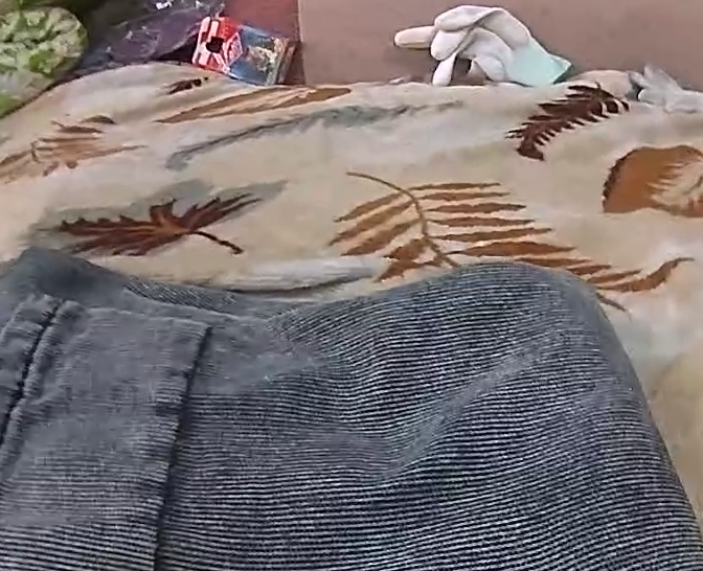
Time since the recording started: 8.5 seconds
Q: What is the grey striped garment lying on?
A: It is lying on a cream blanket with a leaf pattern.
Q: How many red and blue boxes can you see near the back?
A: One
Q: Compared with the jeans @ (375,475), is the small colourful box @ (244,48) farther from the camera?
A: Yes
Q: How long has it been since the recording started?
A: It has been 8.5 seconds since the recording started.
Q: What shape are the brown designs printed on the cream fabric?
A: Leaf-shaped
